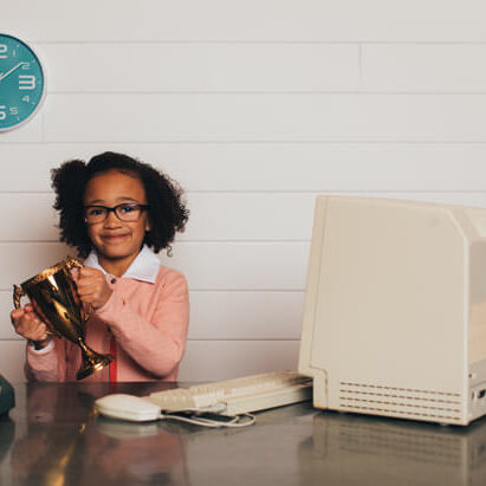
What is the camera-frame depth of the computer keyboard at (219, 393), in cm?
115.7
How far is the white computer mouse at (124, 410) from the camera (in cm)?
109.3
